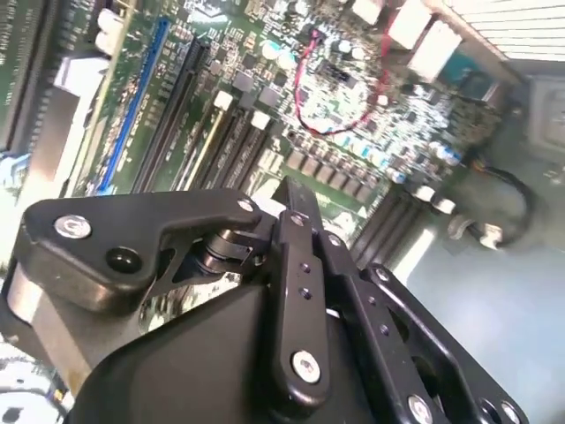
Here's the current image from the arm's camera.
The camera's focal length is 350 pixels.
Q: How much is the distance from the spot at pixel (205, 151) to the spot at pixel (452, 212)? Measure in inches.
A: 6.6 inches
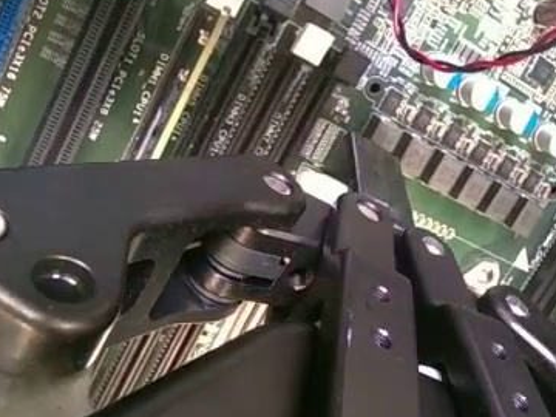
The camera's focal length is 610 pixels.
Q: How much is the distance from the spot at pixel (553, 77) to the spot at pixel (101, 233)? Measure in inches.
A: 5.3 inches
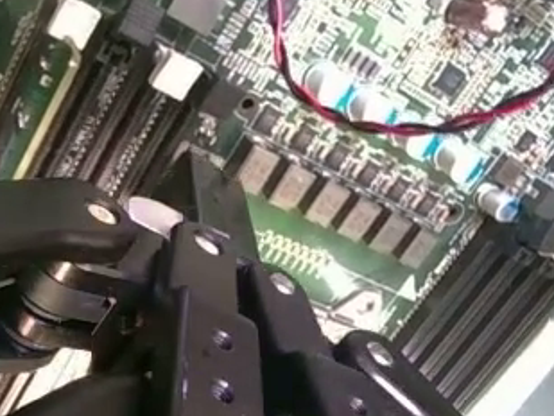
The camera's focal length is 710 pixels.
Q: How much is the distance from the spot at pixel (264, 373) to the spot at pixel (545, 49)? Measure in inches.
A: 4.4 inches
